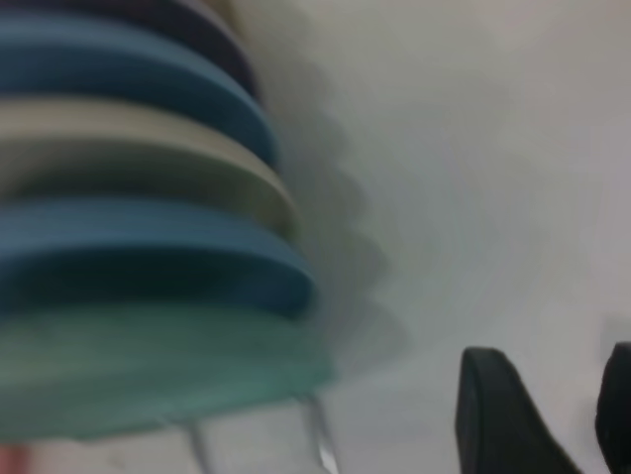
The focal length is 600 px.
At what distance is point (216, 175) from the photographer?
0.25 meters

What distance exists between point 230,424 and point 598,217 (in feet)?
0.76

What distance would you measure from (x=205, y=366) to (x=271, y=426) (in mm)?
152

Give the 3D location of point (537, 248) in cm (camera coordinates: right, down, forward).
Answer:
(10.9, 0.6, 29.8)

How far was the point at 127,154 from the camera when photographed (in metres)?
0.22

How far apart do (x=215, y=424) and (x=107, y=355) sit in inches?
7.55

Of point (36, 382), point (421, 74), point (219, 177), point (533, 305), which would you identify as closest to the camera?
point (36, 382)

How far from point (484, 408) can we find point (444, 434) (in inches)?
8.62

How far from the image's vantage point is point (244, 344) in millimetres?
220

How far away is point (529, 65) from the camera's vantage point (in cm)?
31.4

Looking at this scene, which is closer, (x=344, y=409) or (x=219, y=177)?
(x=219, y=177)

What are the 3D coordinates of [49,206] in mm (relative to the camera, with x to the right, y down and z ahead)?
(-85, -10, 193)

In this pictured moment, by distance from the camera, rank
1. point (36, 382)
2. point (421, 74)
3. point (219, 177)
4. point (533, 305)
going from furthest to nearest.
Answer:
point (421, 74) → point (533, 305) → point (219, 177) → point (36, 382)

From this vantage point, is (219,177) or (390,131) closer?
(219,177)

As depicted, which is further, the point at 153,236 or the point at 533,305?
the point at 533,305

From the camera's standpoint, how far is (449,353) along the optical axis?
0.31m

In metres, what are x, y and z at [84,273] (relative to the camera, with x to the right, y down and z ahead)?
(-0.077, 0.012, 0.202)

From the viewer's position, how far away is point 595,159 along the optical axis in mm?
293

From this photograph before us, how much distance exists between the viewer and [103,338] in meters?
0.19

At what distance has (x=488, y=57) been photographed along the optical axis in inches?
12.76

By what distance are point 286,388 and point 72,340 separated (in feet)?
0.34

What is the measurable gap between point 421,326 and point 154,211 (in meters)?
0.17

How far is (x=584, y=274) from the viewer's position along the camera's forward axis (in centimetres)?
28.7
